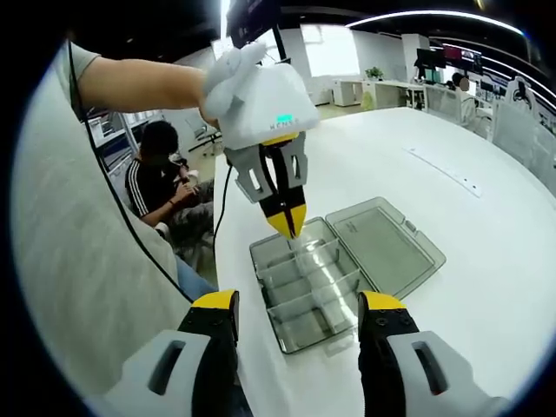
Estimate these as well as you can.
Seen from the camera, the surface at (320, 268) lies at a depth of 259 mm.
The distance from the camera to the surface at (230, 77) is 81 mm.
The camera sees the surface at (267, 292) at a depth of 209 mm.
